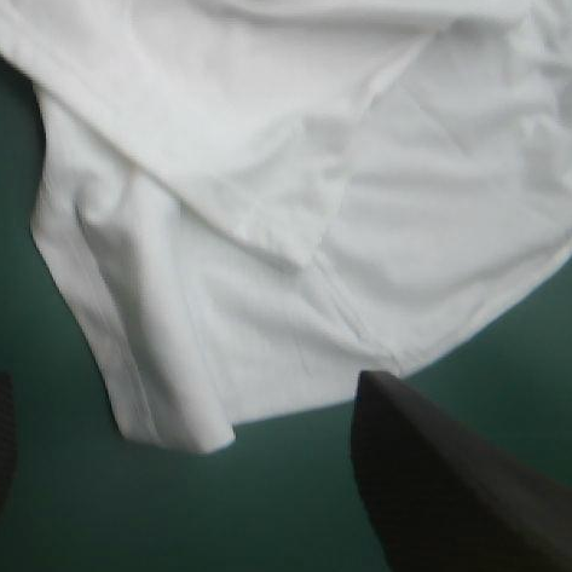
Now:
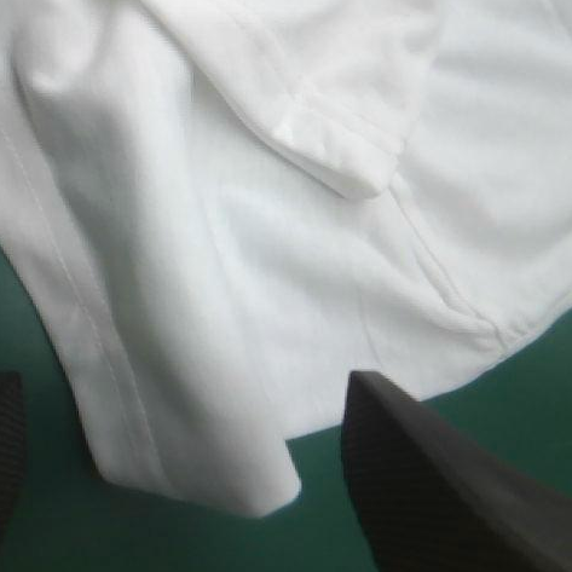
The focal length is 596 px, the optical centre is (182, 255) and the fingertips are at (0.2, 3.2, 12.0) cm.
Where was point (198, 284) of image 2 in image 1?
[178, 325]
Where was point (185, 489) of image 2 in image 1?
[167, 440]
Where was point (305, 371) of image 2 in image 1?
[257, 379]
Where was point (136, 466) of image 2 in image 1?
[141, 428]
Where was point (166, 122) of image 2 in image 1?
[161, 235]
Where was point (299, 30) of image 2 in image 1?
[248, 174]
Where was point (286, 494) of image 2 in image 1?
[222, 439]
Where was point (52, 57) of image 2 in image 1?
[97, 203]
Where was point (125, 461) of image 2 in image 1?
[134, 425]
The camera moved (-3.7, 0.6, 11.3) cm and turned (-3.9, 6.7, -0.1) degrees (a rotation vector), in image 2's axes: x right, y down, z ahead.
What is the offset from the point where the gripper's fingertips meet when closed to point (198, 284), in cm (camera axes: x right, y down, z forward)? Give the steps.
Same point in image 1: (178, 325)
Lens distortion: small
Without the rotation = (178, 325) rotated by (3.9, -6.7, 0.1) degrees = (108, 284)
Parallax in x = 108 - 198 = -90 px
Pixels from centre = 108 - 182 = -74 px
Depth = (focal length · move right - pixels from centre · move ahead) / parallax = (596 · (-3.7) - (-74) · 11.3) / (-90) = (-2205.2 - (-836.2)) / (-90) = -1369 / (-90) = 15.2 cm
Right of the camera = (x - centre x) · depth / focal length = (198 - 182) · 15.2 / 596 = 0.4 cm
Down from the camera = (y - centre y) · depth / focal length = (284 - 255) · 15.2 / 596 = 0.7 cm
From the fingertips = (right, down, depth) - fingertips = (0.4, 0.7, 15.2) - (0.2, 3.2, 12.0) = (0.2, -2.5, 3.2) cm
If I closed now, would that point be between the fingertips? no
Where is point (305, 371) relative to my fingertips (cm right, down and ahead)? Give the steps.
Same point in image 1: (257, 379)
Lens distortion: small
Without the rotation = (257, 379) rotated by (3.9, -6.7, 0.1) degrees = (186, 336)
Parallax in x = 186 - 305 = -119 px
Pixels from centre = 186 - 182 = 4 px
Depth = (focal length · move right - pixels from centre · move ahead) / parallax = (596 · (-3.7) - 4 · 11.3) / (-119) = (-2205.2 - 45.2) / (-119) = -2250.4 / (-119) = 18.9 cm
Right of the camera = (x - centre x) · depth / focal length = (305 - 182) · 18.9 / 596 = 3.9 cm
Down from the camera = (y - centre y) · depth / focal length = (371 - 255) · 18.9 / 596 = 3.7 cm
From the fingertips = (right, down, depth) - fingertips = (3.9, 3.7, 18.9) - (0.2, 3.2, 12.0) = (3.7, 0.5, 6.9) cm
If I closed now, would that point be between the fingertips? no
